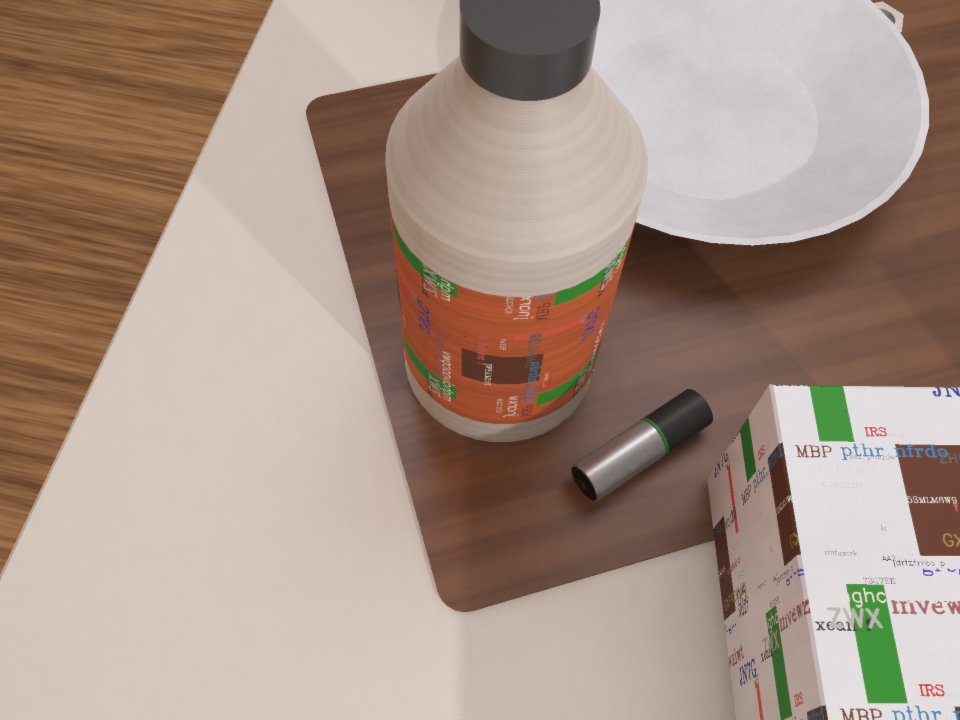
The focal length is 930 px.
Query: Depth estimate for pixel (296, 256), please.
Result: 354 mm
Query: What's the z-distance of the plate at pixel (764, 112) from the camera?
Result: 387 mm
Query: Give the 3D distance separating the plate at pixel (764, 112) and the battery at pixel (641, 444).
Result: 169 mm
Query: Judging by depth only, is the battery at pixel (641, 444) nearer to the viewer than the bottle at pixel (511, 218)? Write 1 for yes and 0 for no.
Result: 0
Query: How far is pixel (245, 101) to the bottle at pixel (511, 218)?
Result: 216 mm
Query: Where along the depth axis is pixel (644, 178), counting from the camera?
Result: 235 mm
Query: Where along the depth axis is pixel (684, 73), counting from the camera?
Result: 397 mm
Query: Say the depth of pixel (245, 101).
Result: 390 mm
